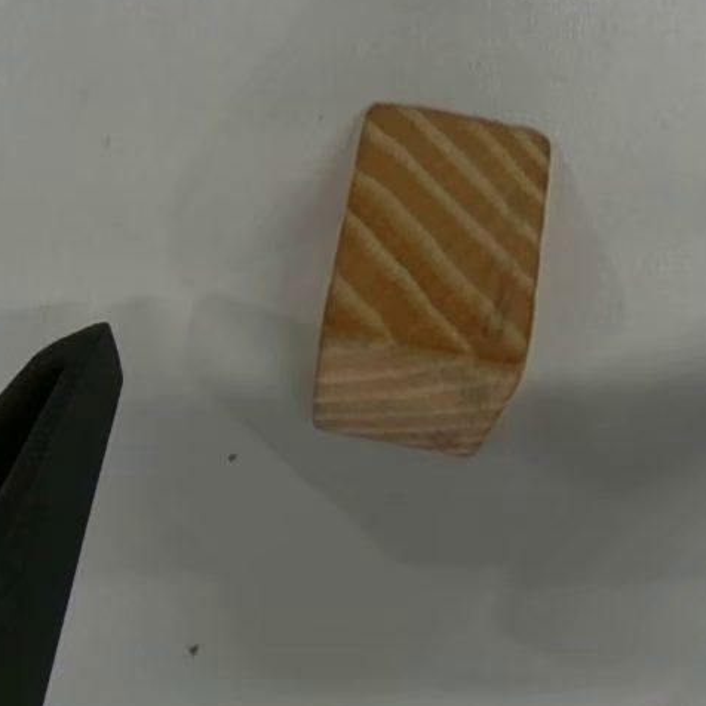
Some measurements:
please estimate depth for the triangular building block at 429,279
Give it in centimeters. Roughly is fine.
Maybe 12 cm.
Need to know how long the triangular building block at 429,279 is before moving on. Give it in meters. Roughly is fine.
About 0.05 m.
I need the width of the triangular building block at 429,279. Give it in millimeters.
Maybe 26 mm.
